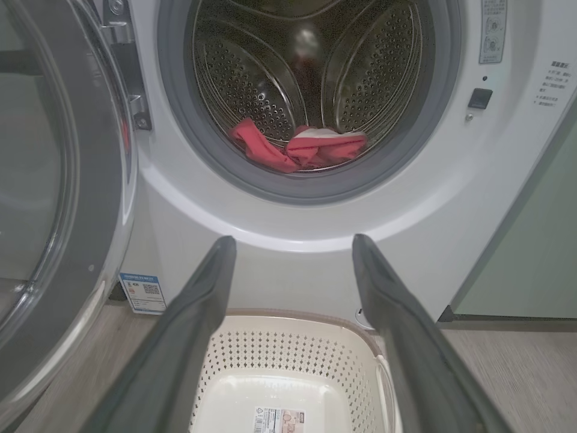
How far back from the lens is the spot at <531, 85>?
31.8 centimeters

How far back from the lens is the spot at <147, 97>?
37.8 centimeters

How far back from the lens is the spot at <559, 121>?
34.8 centimeters

How far back from the lens is the spot at <567, 219>?
43.8 centimeters

How far back from the lens is the spot at <362, 152>?
45.3 centimeters

How far back from the lens is the spot at <283, 165>?
49.0 centimeters

What's the as-the-crow-flies distance from the spot at <283, 165> to the spot at <567, 219>?
46.8 centimeters

The spot at <340, 237> — depth?
48.2 centimeters

